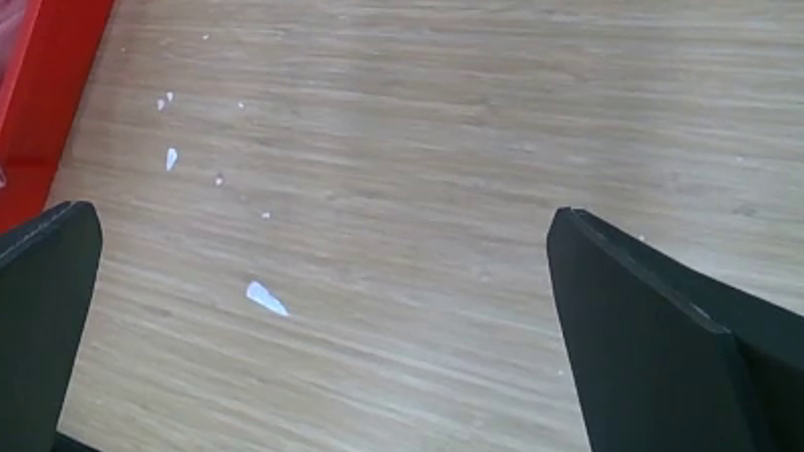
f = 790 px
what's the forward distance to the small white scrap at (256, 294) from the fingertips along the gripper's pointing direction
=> 16.5 cm
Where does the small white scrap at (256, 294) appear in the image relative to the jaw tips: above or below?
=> Below
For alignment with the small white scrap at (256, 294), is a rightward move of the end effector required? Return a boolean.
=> False
